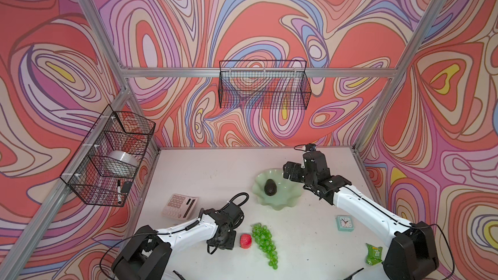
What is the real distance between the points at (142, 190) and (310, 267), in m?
0.891
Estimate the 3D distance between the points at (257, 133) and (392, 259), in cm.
89.8
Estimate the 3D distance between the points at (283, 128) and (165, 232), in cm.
88.7
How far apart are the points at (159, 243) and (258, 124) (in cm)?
84.5
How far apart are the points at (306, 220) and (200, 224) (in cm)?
54.8
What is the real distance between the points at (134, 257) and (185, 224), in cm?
12.8
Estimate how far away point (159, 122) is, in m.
1.134
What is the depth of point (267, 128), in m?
1.184
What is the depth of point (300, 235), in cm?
91.1
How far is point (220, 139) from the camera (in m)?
1.235
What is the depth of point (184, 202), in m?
0.973
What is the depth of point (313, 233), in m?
0.912
